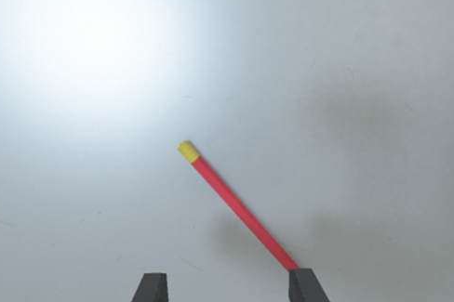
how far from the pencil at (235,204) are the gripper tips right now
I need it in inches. The fingertips are 3.8 inches from the pencil at (235,204).
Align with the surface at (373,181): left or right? My answer: right.
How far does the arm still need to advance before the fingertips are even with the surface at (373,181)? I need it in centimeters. Estimated 10.6 centimeters.
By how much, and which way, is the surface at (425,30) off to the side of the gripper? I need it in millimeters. My estimate is 124 millimeters right.
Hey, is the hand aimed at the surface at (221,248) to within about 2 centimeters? no
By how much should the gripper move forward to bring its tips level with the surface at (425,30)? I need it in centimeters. 10.7 centimeters along the approach axis.
